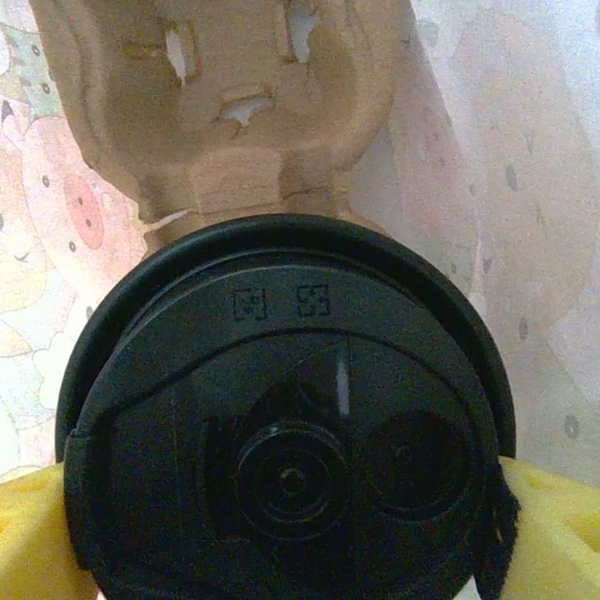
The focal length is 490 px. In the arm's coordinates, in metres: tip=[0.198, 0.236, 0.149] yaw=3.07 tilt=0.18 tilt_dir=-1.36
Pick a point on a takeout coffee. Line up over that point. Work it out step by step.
Takeout coffee: pixel (284, 425)
Spot straight below the gripper: (285, 486)
Offset right in the picture ≈ 0.001 m
Offset up in the picture ≈ 0.020 m
Picture right, in the arm's axes = (cos(yaw), sin(yaw)) = (cos(3.07), sin(3.07)) = (-0.997, 0.072)
Picture up, in the arm's axes = (-sin(yaw), cos(yaw)) = (-0.072, -0.997)
Move = offset right × picture right + offset up × picture up = 0.001 × (-0.997, 0.072) + 0.020 × (-0.072, -0.997) = (-0.002, -0.020) m
Goal = tip + move = (0.198, 0.236) + (-0.002, -0.020) = (0.196, 0.216) m
Length of the move = √((-0.002)² + (-0.020)²) = 0.02010 m
Lined up already (within 0.02 m)? 0.02010 ≥ 0.02, so no
